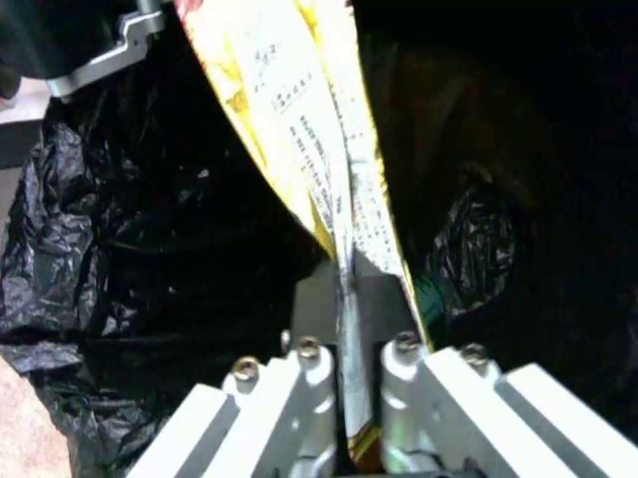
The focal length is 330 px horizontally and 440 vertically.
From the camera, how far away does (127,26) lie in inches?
6.56

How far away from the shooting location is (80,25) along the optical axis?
15.7 cm
